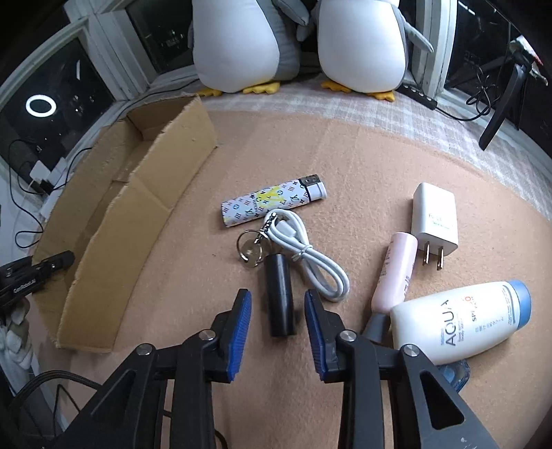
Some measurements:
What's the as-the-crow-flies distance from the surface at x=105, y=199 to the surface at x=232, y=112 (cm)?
21.1
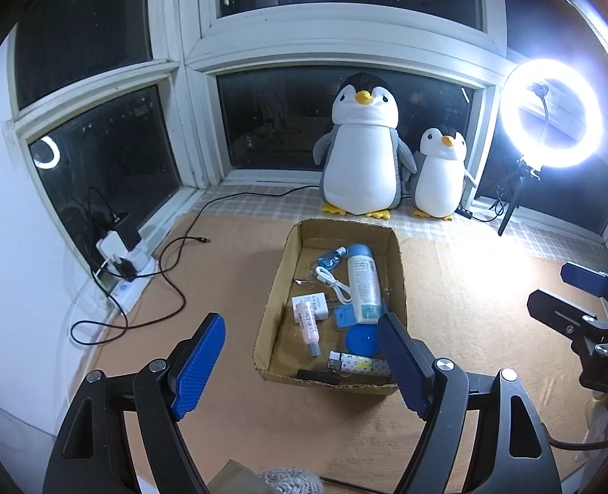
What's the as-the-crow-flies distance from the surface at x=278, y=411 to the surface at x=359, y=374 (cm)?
11.0
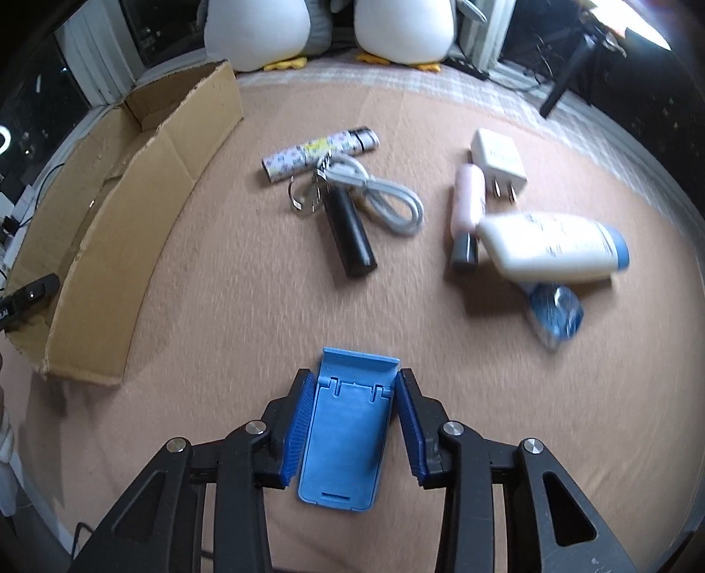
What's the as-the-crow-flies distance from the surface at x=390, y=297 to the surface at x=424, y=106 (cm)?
19.7
